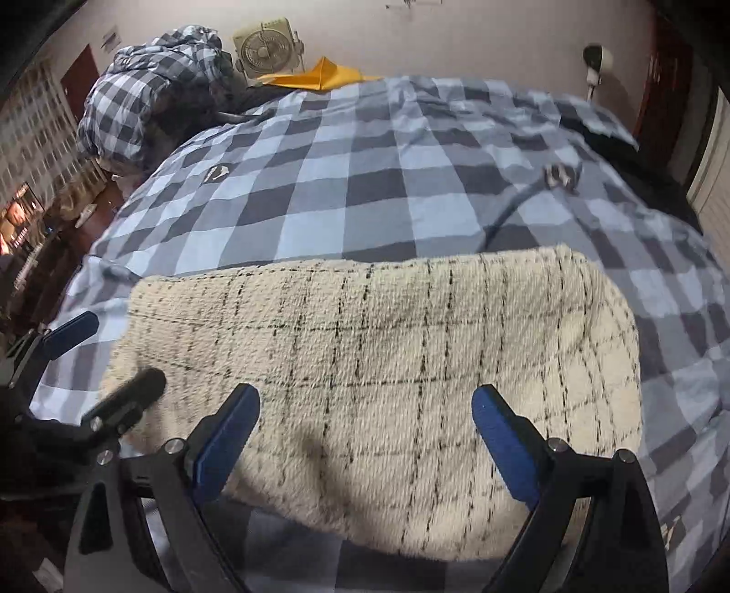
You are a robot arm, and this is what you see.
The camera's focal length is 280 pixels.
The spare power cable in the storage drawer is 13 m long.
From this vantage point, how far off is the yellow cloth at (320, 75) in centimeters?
57.2
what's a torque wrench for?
It tightens a bolt or nut to a set torque.
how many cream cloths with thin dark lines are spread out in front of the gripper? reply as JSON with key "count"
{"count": 1}
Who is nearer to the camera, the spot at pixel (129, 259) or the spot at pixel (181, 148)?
spot at pixel (129, 259)
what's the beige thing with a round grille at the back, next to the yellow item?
It's an electric fan.
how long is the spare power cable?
The spare power cable is 13 m long.
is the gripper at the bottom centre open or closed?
The gripper is open, with its two jaws well apart.
